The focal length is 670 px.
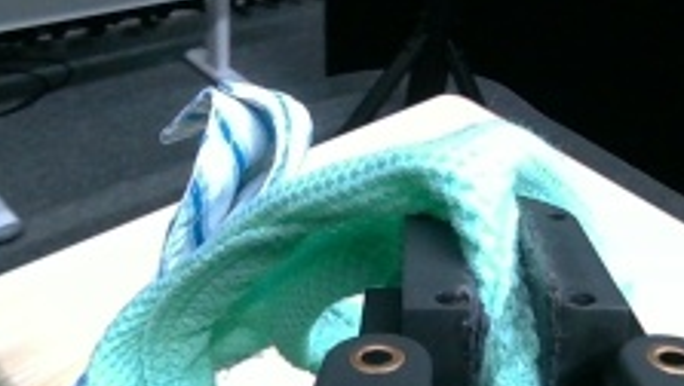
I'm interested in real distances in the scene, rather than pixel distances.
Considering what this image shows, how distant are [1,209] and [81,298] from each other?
1.094 metres

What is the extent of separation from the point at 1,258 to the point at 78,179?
292mm

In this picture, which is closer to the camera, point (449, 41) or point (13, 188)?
point (13, 188)

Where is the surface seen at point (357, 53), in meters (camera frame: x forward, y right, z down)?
(1.821, 0.047, -0.376)

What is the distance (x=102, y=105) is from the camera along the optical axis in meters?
1.878

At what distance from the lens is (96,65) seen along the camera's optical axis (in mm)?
2043

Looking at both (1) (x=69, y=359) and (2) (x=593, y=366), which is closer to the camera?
(2) (x=593, y=366)

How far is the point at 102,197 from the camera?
1589 mm

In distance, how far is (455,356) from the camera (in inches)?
3.02

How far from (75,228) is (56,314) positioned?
3.612 ft

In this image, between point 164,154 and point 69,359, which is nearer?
point 69,359

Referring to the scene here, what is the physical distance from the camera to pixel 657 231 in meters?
0.598

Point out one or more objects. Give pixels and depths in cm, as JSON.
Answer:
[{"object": "fabric", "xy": [498, 304], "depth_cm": 8.4}]

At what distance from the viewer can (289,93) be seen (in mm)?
2027

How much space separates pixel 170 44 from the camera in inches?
86.40

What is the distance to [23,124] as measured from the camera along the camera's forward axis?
177.4 centimetres

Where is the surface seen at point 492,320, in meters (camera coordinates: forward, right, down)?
(0.083, 0.019, 0.016)

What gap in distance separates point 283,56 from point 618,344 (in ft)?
7.192
